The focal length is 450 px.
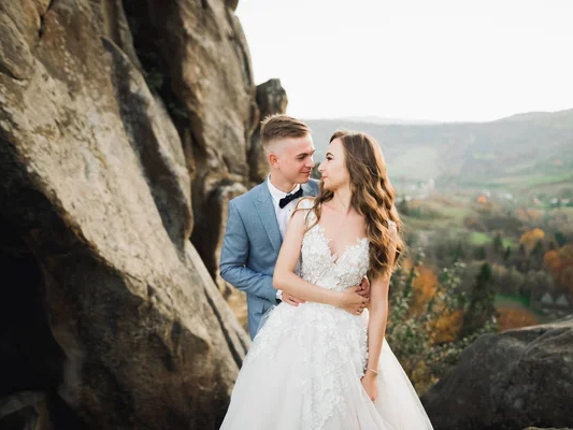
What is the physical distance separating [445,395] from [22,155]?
212 inches

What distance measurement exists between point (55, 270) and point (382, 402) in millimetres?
3402

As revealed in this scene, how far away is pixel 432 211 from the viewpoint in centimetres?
6112

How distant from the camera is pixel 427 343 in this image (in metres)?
12.5

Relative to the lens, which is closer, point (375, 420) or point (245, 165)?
point (375, 420)

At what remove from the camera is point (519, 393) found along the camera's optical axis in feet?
15.9

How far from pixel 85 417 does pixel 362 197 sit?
181 inches

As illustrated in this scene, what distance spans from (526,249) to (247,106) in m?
46.6

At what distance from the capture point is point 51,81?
473cm

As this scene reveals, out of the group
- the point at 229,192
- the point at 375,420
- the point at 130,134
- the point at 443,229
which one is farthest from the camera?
the point at 443,229

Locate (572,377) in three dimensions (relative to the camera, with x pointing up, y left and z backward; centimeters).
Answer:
(-163, -287, -446)

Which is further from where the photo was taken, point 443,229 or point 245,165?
point 443,229

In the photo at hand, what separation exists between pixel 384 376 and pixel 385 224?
1.13 m

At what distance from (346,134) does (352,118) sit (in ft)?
255

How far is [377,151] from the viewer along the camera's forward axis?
3.15m

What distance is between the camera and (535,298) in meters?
40.3

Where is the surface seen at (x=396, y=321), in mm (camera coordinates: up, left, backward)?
(-2767, -2840, -11663)

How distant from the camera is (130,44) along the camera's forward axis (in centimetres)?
727

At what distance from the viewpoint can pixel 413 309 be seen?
23.4 metres

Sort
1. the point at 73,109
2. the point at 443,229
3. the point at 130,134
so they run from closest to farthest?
the point at 73,109 < the point at 130,134 < the point at 443,229

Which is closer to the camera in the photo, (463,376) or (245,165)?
(463,376)

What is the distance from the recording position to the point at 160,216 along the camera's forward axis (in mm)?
6431

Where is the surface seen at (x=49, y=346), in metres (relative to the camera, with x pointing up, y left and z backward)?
(-1.66, 2.97, -5.80)
